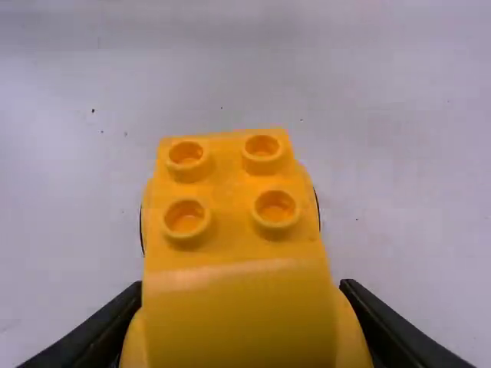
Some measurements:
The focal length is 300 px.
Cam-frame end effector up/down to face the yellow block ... Up
